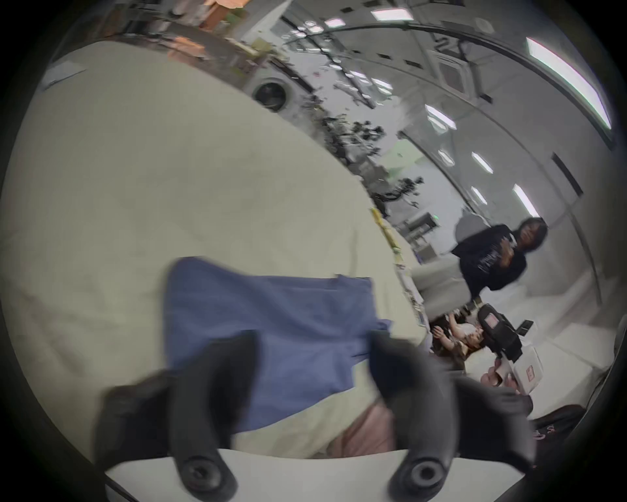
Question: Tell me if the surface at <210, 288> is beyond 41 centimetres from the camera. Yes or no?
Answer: No.

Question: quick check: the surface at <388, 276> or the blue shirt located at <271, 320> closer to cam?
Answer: The blue shirt located at <271, 320>.

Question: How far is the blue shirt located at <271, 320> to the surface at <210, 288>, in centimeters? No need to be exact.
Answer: 9 centimetres.

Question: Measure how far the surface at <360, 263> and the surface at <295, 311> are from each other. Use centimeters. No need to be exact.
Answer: 32 centimetres.

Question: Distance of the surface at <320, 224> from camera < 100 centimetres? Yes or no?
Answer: Yes.

